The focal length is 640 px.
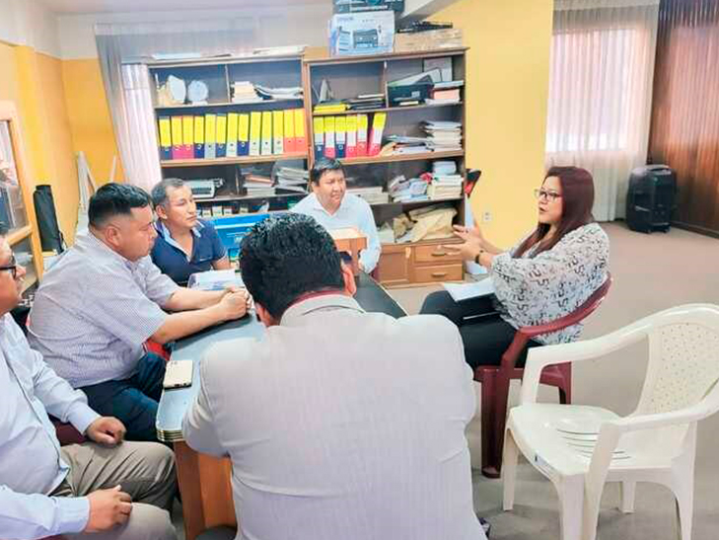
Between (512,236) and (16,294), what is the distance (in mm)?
4521

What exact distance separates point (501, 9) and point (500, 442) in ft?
12.1

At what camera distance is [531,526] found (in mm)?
2049

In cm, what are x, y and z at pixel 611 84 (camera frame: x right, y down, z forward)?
(245, -181, 658)

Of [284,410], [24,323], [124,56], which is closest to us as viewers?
[284,410]

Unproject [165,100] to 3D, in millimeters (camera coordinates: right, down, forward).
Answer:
(-1309, -1140, 4254)

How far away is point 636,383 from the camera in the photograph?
3094 mm

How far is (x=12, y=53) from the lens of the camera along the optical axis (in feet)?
13.6

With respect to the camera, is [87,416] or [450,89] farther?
[450,89]

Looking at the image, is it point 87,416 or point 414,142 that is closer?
point 87,416

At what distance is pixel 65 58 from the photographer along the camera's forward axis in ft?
16.9

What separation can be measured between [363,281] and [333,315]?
1.34 m

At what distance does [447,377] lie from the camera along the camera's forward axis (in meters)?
1.13

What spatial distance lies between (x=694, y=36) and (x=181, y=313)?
5.85 metres

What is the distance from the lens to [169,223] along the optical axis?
9.47ft

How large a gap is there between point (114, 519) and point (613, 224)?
6.36 m

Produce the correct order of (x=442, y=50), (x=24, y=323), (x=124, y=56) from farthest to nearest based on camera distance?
(x=124, y=56)
(x=442, y=50)
(x=24, y=323)

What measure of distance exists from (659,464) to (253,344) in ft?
3.87

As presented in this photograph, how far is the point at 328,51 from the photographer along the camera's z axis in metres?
5.31

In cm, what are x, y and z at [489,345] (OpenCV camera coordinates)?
(45, 26, 227)

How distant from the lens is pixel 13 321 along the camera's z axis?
165cm

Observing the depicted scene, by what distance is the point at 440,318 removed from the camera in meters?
1.19
